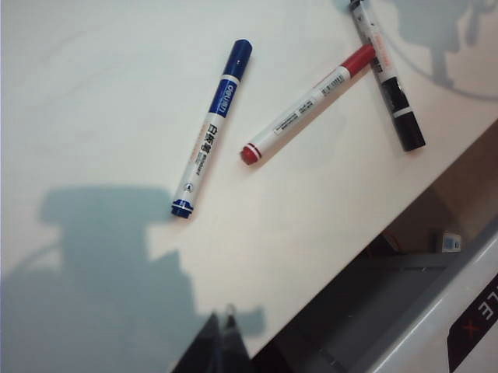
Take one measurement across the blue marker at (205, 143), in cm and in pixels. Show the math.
Actual span: about 14.4 cm
Edge pixels: (179, 216), (243, 39)
Span in the image = sqrt((243 - 179)^2 + (216 - 39)^2) = 188 px
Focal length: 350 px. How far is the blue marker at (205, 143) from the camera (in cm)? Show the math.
Depth = focal length * actual span / span in the image = 350 * 14.4 / 188 = 26.8 cm
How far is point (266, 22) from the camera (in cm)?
29.6
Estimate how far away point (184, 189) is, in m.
0.25
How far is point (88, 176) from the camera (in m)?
0.25
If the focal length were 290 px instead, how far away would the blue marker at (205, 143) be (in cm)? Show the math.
Depth = focal length * actual span / span in the image = 290 * 14.4 / 188 = 22.2 cm
